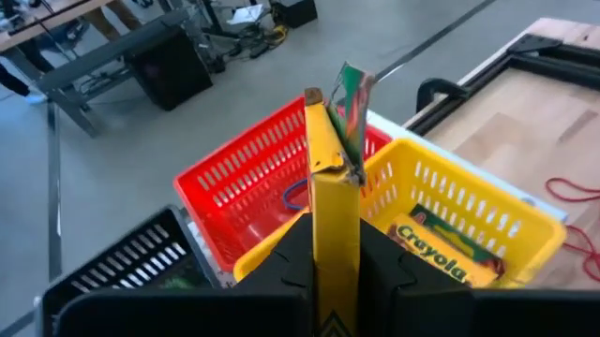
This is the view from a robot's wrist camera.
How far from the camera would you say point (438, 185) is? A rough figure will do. About 21 centimeters
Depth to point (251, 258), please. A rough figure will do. About 19 centimeters
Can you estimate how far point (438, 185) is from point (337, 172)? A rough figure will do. About 17 centimeters
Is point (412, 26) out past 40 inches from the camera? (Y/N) Y
